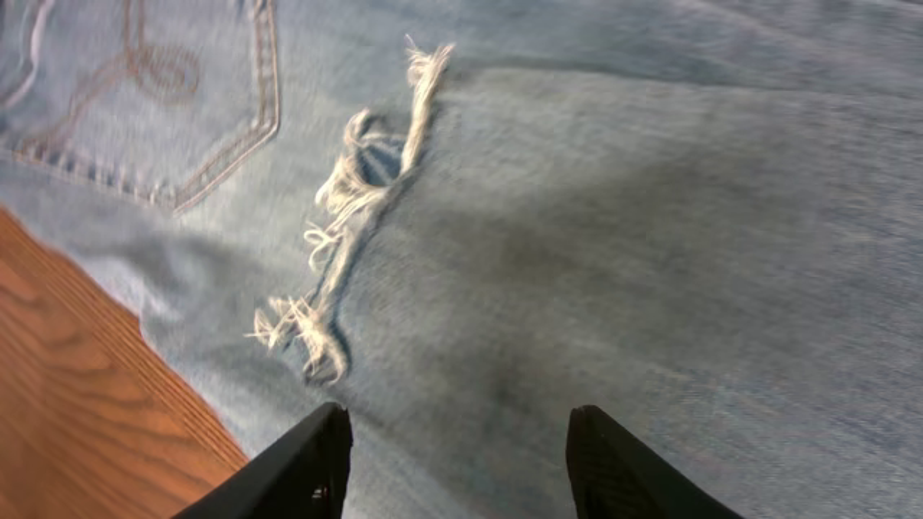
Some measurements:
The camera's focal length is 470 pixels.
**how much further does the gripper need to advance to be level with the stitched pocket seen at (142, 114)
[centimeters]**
17.2 centimeters

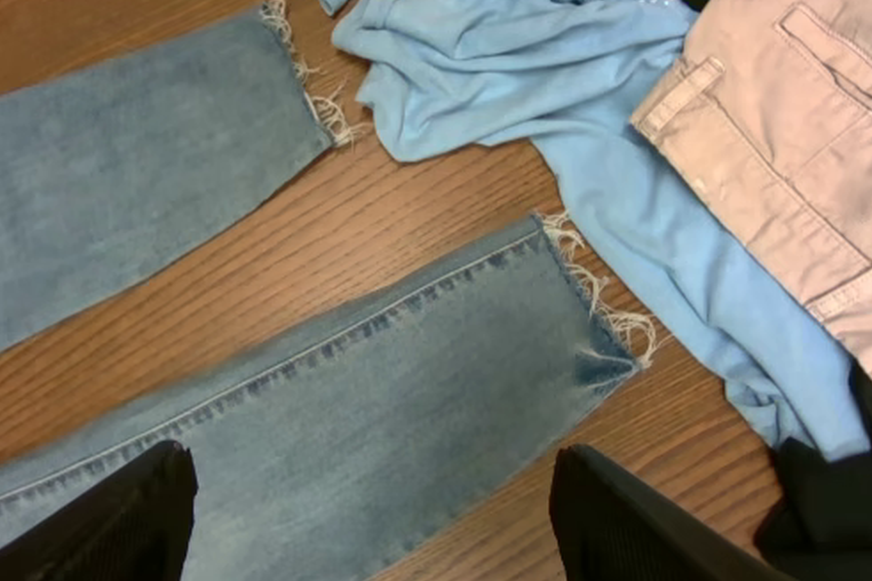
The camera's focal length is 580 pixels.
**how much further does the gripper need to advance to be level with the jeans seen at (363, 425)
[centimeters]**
21.3 centimeters

